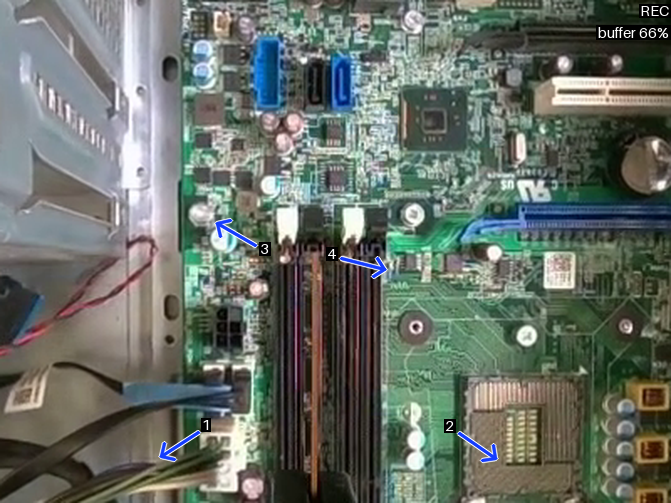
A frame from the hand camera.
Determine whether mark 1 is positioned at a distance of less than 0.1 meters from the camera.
no
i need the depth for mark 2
0.235 meters from the camera.
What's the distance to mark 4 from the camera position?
That's 0.232 meters.
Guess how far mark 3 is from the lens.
It's about 0.224 meters away.
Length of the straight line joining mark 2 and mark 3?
Best guess: 0.127 meters.
